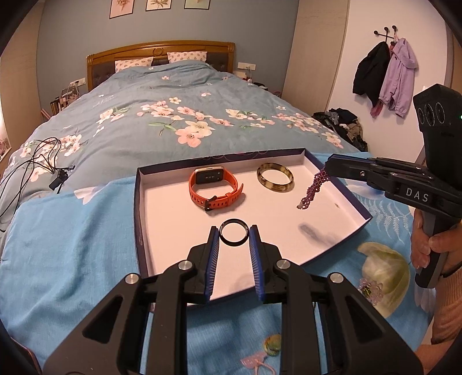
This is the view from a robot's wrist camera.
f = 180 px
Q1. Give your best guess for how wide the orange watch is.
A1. 68 mm

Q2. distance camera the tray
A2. 198 mm

